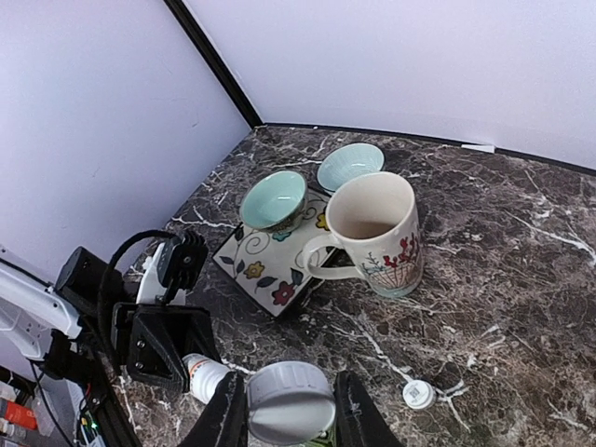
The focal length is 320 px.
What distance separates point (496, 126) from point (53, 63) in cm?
89.1

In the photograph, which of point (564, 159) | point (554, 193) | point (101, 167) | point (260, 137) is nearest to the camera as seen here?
point (554, 193)

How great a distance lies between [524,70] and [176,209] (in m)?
0.829

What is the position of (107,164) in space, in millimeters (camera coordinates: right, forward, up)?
(-434, 670, 143)

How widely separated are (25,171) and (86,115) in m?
0.192

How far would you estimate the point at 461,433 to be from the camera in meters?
0.243

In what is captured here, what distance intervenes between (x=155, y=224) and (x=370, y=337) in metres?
0.643

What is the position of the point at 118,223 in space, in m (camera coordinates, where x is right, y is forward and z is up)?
(-0.428, 0.724, 0.003)

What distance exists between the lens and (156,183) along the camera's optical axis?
0.774 m

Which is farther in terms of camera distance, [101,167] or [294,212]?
[101,167]

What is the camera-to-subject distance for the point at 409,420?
278 millimetres

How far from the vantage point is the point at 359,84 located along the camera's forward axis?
22.29 inches

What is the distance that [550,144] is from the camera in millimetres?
375

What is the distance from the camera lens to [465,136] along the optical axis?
1.627 ft

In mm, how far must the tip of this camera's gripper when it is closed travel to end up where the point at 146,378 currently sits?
200

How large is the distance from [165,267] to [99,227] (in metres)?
0.562

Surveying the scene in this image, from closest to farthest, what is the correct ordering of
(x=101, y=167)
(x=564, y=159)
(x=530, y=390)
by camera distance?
(x=530, y=390) < (x=564, y=159) < (x=101, y=167)

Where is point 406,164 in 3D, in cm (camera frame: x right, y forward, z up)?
(20.0, 51.5, 10.3)

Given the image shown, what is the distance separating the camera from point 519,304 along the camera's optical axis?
0.293 m

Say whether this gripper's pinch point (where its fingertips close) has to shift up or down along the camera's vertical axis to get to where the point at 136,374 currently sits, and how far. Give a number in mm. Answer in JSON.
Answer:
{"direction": "down", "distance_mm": 80}

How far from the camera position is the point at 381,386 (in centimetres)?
31.8

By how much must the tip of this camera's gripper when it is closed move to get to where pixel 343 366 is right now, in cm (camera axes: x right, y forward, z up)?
(6.5, 26.2, -11.9)

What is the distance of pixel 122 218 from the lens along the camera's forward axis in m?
0.728

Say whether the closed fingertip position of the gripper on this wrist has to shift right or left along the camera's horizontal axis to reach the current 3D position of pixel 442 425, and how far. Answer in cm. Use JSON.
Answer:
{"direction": "right", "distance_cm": 15.8}

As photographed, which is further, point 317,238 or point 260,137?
point 260,137

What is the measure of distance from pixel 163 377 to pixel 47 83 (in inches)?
26.82

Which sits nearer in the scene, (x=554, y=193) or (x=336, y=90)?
(x=554, y=193)
